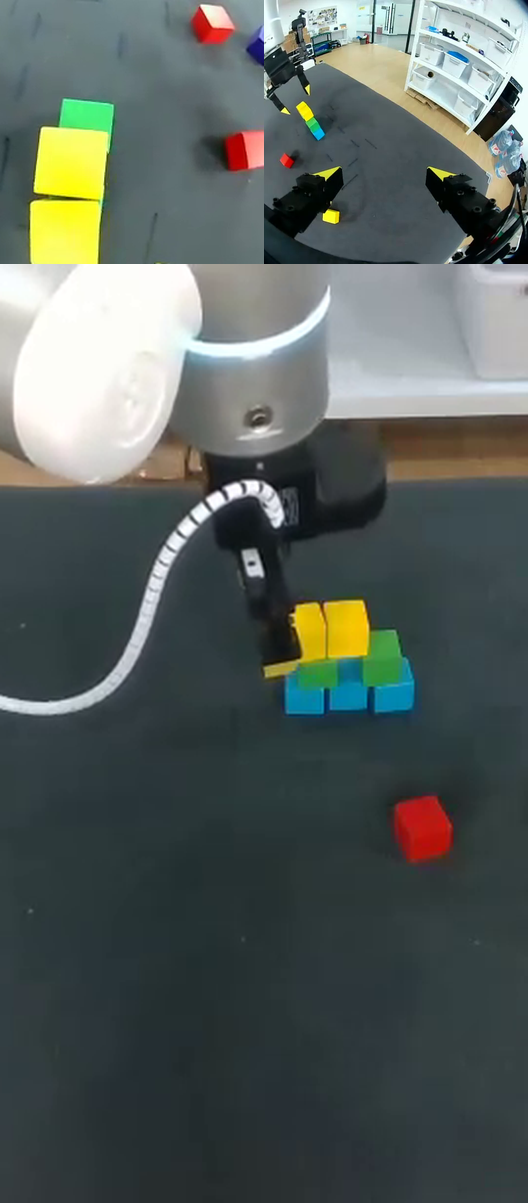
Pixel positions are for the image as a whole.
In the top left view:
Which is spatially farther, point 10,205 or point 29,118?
point 29,118

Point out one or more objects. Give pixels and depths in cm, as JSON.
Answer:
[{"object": "yellow cubes", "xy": [66, 234], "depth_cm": 9.6}]

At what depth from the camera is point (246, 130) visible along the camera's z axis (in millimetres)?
225

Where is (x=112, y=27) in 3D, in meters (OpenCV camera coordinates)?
(-0.013, -0.105, 0.228)

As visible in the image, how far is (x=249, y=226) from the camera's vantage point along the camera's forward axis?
203mm

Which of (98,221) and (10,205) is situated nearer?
(98,221)

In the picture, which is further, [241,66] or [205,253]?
[241,66]

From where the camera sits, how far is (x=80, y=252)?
0.311ft

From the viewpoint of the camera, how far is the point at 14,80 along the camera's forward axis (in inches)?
7.80

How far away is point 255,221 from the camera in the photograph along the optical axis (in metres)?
0.20

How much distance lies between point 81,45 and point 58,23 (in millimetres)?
37

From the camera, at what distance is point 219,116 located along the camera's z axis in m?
0.22

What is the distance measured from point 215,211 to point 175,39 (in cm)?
16.6

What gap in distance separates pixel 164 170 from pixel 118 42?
125mm

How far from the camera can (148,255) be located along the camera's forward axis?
0.18m

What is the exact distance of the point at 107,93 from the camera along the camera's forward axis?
8.20 inches

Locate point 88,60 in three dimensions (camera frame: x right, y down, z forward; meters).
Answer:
(-0.036, -0.065, 0.214)

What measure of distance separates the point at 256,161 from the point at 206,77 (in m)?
0.09
